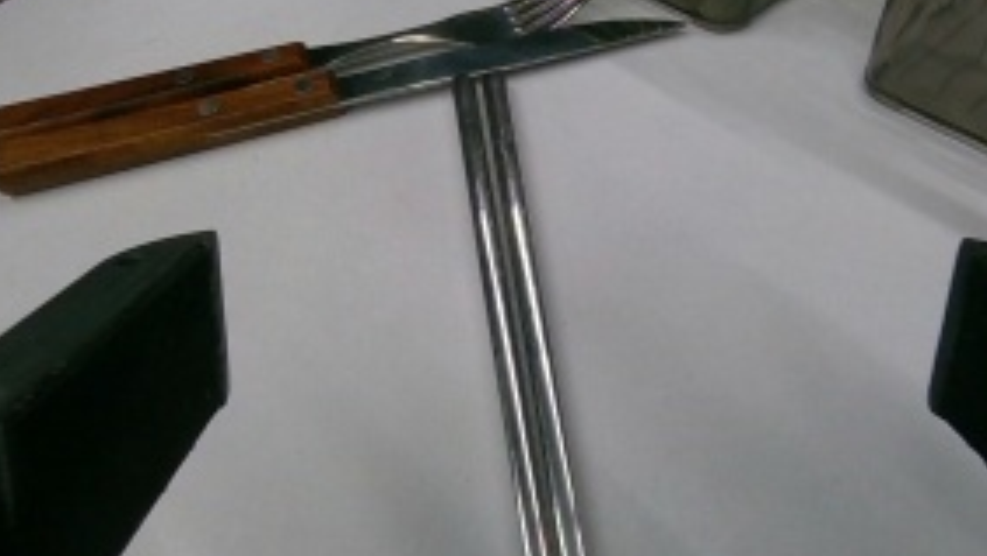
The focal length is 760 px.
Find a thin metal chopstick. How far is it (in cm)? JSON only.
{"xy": [554, 554], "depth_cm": 13.4}
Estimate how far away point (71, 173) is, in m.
0.212
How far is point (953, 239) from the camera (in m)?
0.175
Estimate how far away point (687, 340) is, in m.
0.162
